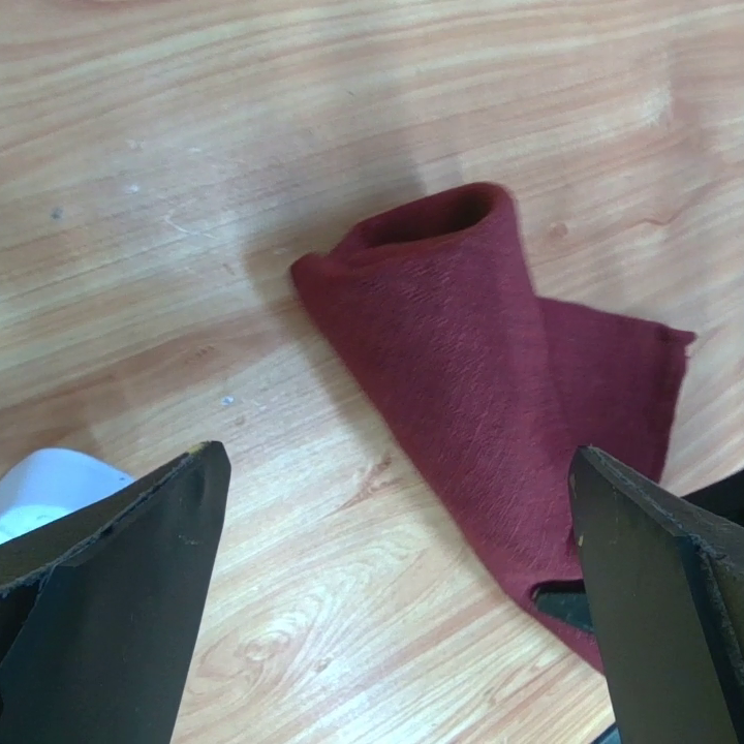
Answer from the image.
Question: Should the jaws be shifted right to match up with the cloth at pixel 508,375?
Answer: Yes

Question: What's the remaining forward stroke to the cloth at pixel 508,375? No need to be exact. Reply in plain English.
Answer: The fingertips would come level with the cloth at pixel 508,375 after a forward move of 0.05 metres.

